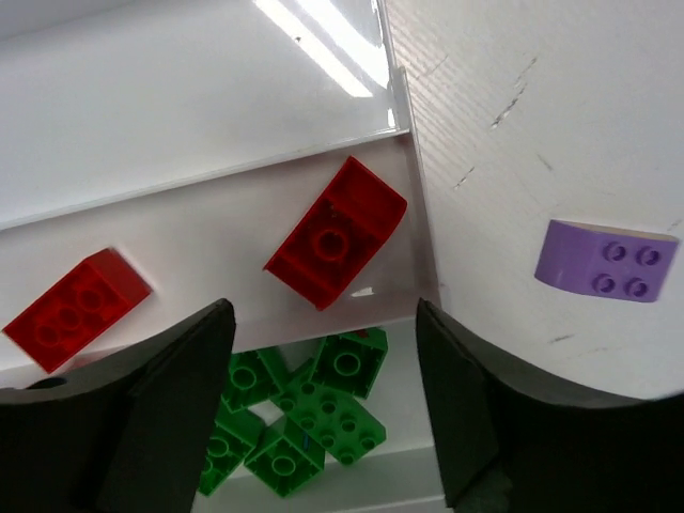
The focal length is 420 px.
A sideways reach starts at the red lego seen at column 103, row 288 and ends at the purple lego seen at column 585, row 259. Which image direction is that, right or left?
Right.
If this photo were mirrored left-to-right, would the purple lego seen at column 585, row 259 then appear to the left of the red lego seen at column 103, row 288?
Yes.
